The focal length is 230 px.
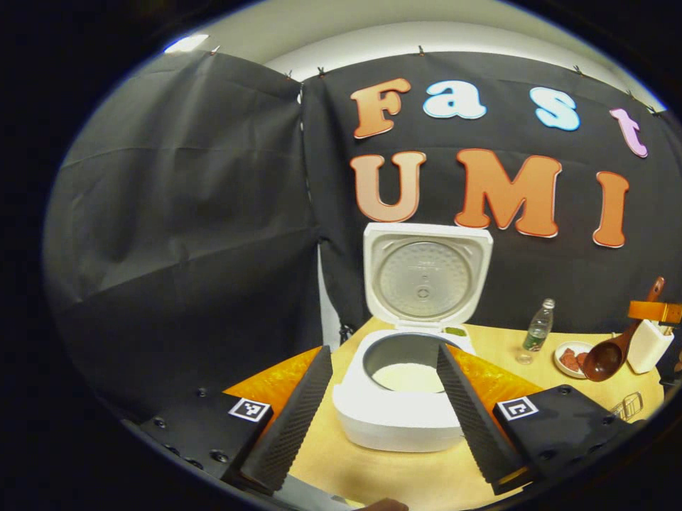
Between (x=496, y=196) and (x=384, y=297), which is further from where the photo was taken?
(x=496, y=196)

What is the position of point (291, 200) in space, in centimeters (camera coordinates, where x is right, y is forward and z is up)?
(-22.8, 98.2, 27.8)

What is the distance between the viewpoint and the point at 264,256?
85.3 centimetres

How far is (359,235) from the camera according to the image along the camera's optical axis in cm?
103.2

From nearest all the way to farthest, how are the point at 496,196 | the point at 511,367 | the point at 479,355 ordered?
the point at 511,367 < the point at 479,355 < the point at 496,196

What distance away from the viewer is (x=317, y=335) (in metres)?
1.235

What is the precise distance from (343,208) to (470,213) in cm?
58.2

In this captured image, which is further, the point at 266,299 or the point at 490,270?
the point at 266,299

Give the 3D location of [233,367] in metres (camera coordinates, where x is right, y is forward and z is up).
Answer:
(-0.436, 0.707, -0.473)

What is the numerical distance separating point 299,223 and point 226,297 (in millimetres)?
503

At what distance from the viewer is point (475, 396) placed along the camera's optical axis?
69 mm

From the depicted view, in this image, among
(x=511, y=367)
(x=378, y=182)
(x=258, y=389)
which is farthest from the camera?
(x=378, y=182)

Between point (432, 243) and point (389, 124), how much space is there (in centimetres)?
69.3

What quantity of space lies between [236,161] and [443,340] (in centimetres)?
90.1

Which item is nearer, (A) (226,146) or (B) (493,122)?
(B) (493,122)

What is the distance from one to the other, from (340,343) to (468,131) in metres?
1.373

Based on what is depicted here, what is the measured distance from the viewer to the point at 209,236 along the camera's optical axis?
64.5 centimetres

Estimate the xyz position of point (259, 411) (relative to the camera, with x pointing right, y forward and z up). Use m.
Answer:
(-0.036, 0.065, -0.068)

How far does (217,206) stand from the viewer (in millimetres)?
665

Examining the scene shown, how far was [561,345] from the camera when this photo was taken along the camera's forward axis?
1.258ft

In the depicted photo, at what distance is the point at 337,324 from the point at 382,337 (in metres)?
0.867

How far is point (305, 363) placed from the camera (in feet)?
0.402

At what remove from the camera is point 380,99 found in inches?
29.65
